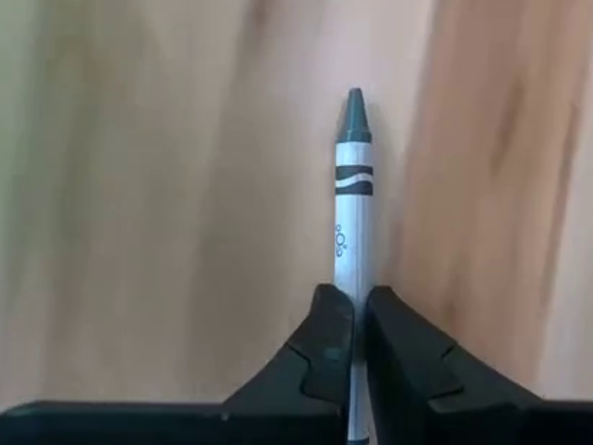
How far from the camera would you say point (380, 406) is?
80 millimetres

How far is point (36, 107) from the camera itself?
0.314 ft

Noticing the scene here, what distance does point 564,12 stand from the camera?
107 mm

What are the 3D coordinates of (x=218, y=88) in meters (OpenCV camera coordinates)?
(-0.016, -0.028, 0.100)

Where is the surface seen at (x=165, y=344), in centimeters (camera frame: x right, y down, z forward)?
(-2.8, 2.6, 10.0)

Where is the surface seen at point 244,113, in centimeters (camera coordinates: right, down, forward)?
(-1.1, -2.3, 10.0)

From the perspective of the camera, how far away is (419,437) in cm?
6.1

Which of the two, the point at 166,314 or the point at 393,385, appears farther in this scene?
the point at 166,314

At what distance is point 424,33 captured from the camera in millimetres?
104

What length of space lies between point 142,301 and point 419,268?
2.41 inches

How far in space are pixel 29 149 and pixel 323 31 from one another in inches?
2.58

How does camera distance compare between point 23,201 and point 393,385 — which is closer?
point 393,385

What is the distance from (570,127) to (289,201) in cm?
7.0

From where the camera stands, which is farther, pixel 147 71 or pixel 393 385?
pixel 147 71

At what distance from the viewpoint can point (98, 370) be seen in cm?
9.9

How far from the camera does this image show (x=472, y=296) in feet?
0.35

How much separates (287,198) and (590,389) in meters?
0.09

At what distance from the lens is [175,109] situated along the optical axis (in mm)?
99

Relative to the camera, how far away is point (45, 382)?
9.8 cm

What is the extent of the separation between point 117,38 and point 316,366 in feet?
0.25
